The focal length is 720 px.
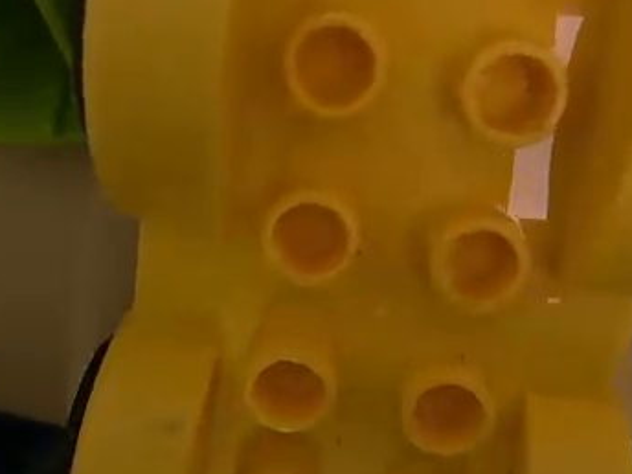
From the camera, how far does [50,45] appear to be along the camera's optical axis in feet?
0.255

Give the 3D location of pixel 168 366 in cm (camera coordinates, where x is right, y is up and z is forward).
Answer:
(-1.4, -1.3, 7.0)

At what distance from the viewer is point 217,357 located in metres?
0.072

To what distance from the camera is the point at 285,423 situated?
0.233ft

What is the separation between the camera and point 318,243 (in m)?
0.068

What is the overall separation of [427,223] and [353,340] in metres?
0.014

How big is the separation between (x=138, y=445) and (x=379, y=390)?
0.024m

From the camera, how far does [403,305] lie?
0.070 meters

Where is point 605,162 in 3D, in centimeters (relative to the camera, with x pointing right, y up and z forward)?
(2.4, 0.6, 5.8)

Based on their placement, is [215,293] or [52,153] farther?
[52,153]

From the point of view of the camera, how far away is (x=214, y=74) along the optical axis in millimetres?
56

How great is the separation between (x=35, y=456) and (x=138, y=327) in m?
0.035

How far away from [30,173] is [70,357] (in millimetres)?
26

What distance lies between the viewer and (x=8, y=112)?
0.262 ft

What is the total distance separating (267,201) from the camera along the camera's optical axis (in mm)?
68

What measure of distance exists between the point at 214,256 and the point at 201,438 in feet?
0.057

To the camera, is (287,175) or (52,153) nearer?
(287,175)

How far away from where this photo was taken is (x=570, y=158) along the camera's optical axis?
0.062 m

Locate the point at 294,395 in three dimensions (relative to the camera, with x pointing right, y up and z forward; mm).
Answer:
(-2, -16, 73)

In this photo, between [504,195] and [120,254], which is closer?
[504,195]
